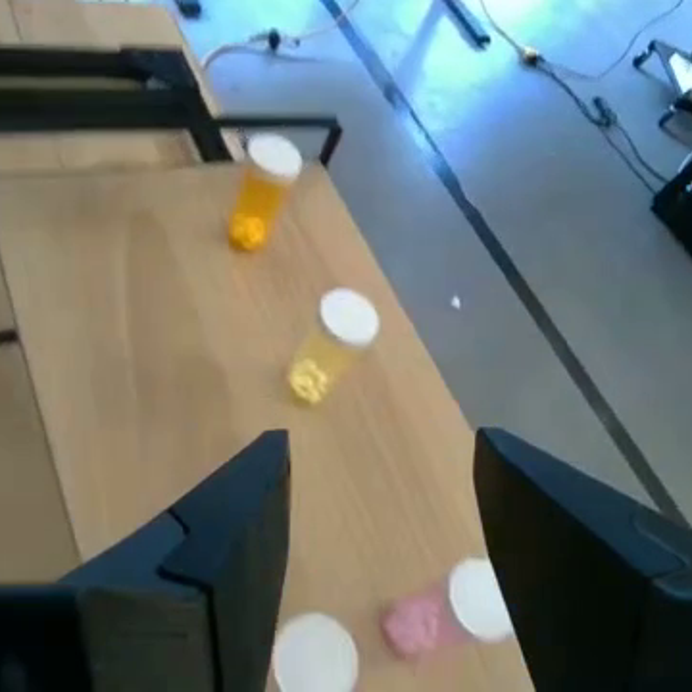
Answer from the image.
- If a cord tied at the lens exactly reached the pink bottle near 456,614, would it be too short for the yellow bottle near 275,162?
= yes
- Would the pink bottle near 456,614 need a longer hook than the yellow bottle near 275,162 to pull it in to the camera?
= no
- If the picture were rotated 90 degrees to the left, would the pink bottle near 456,614 sit below or above the yellow bottle near 275,162?
= above
- Sorting by position in the frame with the highest in the image listed first, which of the pink bottle near 456,614 or the yellow bottle near 275,162 comes first?
= the yellow bottle
- If the white cap near 348,314 were pushed toward the right edge of the photo, would it get horizontally farther from the pink bottle near 456,614?
= no
